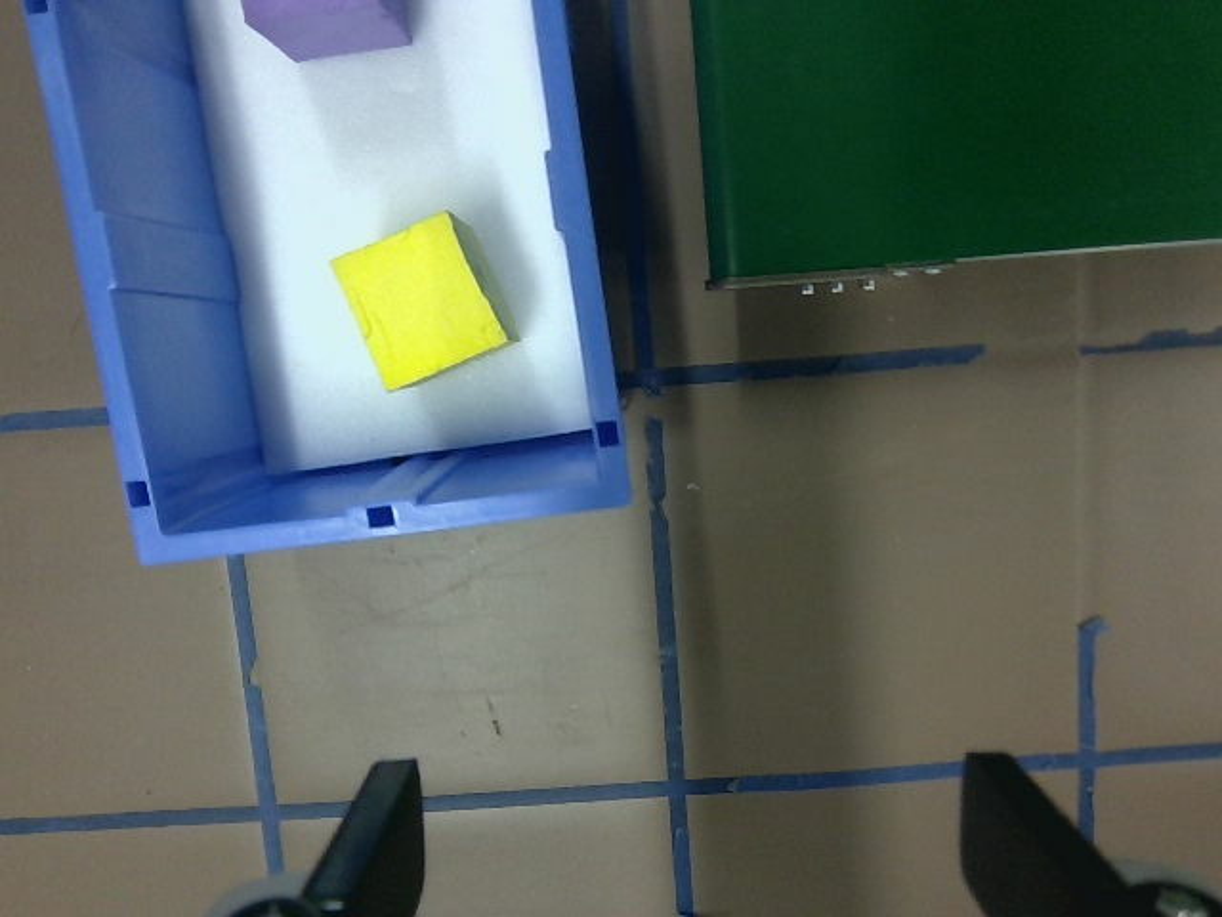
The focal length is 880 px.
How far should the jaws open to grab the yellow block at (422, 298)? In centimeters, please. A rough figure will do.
about 6 cm

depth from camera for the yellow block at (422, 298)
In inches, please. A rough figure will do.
about 16 in

